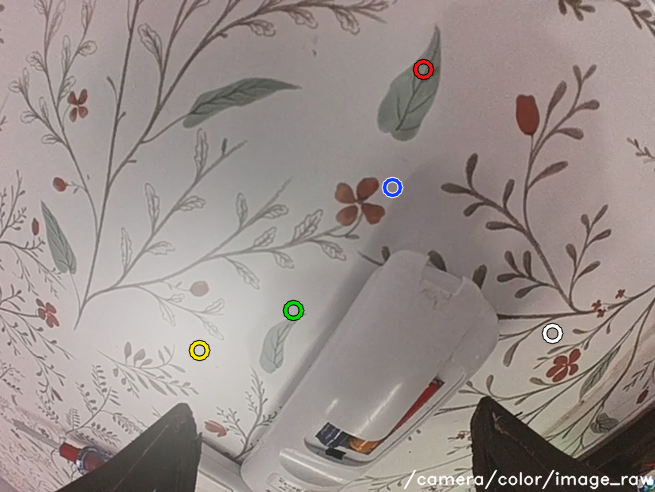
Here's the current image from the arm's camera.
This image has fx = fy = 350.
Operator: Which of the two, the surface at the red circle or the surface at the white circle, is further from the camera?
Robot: the surface at the white circle
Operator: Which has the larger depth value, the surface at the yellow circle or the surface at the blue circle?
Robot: the surface at the yellow circle
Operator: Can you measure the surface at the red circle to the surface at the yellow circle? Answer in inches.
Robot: ~4.8 inches
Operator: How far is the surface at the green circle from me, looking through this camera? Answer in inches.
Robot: ~4.4 inches
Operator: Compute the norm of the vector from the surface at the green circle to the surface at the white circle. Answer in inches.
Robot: ~3.6 inches
